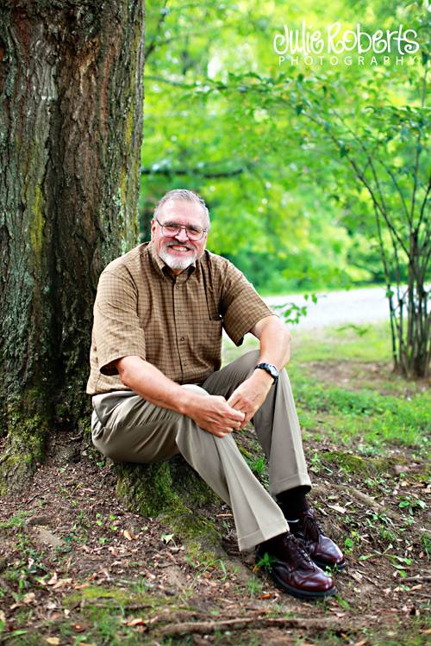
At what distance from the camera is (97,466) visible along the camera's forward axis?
130 inches

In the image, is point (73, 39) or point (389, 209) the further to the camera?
point (389, 209)

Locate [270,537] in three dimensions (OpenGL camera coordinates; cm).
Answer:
(23, -91, -266)

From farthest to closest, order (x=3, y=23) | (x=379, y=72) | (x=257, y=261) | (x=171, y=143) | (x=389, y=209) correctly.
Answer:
(x=257, y=261)
(x=171, y=143)
(x=389, y=209)
(x=379, y=72)
(x=3, y=23)

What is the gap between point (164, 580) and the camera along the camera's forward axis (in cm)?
261

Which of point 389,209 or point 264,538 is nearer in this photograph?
point 264,538

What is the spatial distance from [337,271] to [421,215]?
3.23 feet

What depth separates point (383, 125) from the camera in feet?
18.1

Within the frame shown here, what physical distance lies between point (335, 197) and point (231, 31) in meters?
8.86

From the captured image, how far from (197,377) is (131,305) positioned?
0.55 metres

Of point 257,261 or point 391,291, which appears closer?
point 391,291

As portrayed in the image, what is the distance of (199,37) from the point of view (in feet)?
44.3

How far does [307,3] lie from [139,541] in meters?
13.1

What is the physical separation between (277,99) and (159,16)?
5.42 meters

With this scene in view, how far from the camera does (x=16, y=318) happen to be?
3.41 metres

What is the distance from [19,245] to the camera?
3.39 meters

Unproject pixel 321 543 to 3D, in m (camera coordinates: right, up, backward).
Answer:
(0.49, -1.03, -2.91)

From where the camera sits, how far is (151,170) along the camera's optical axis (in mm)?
12336

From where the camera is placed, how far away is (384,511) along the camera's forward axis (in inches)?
137

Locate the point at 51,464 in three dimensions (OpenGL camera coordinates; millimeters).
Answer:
(-867, -749, -3311)

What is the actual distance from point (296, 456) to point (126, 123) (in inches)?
81.1

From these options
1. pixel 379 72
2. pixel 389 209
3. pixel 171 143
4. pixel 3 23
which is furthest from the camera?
pixel 171 143

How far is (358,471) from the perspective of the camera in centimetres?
390
